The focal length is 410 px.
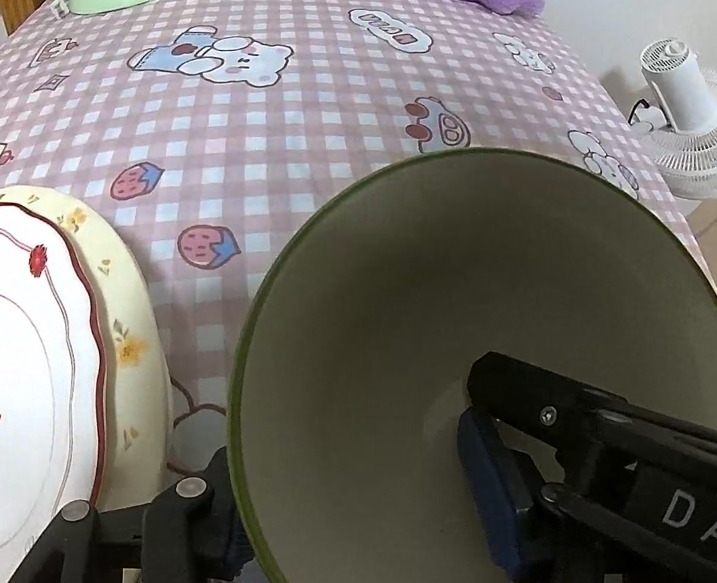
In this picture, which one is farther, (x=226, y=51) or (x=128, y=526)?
(x=226, y=51)

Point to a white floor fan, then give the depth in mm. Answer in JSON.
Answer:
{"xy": [701, 132], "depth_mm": 462}

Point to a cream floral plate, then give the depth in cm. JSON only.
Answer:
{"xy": [129, 318], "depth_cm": 12.4}

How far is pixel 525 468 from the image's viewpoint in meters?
0.08

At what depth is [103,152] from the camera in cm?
20.8

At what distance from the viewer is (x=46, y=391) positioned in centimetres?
11.9

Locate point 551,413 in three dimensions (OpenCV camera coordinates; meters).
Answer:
(0.048, 0.031, 0.092)

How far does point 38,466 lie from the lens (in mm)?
105

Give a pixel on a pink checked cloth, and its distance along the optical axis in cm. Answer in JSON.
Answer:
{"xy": [302, 139], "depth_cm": 23.6}

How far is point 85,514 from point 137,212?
16.9 centimetres

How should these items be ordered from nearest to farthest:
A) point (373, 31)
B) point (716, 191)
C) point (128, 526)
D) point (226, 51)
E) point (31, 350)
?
1. point (128, 526)
2. point (31, 350)
3. point (226, 51)
4. point (373, 31)
5. point (716, 191)

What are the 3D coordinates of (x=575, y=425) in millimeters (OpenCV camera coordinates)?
(50, 31, 82)

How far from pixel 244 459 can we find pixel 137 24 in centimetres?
41.1

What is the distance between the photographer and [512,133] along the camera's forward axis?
28.1 centimetres

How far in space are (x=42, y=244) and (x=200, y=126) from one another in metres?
0.14

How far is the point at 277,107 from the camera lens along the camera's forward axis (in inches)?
9.74

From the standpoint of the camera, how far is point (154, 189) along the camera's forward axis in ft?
0.66

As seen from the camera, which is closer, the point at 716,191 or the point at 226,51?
the point at 226,51

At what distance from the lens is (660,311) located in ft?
0.32

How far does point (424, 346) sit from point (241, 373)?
0.06 m
